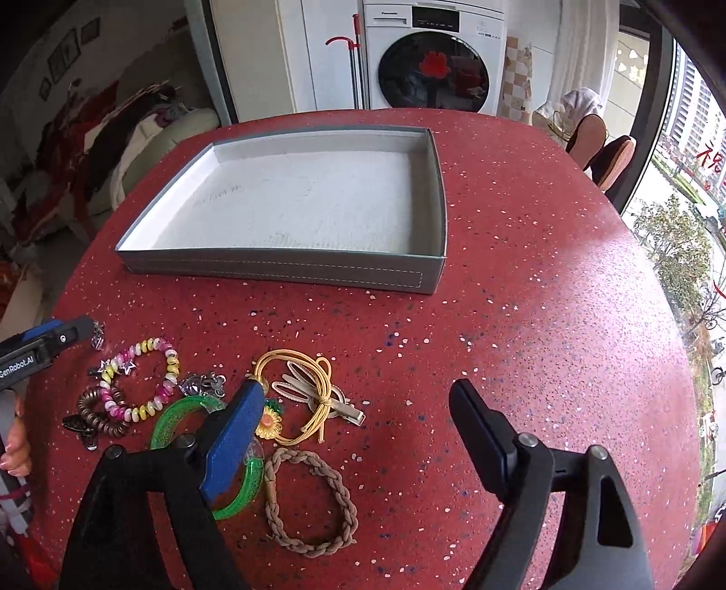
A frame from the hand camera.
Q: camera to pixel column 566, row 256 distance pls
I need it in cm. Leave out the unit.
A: 19.4
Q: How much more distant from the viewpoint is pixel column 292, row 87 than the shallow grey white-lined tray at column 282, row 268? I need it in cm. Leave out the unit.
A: 61.5
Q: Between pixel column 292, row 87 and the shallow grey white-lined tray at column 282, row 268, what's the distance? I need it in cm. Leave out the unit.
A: 104.0
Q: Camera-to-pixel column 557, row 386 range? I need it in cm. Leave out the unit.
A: 13.8
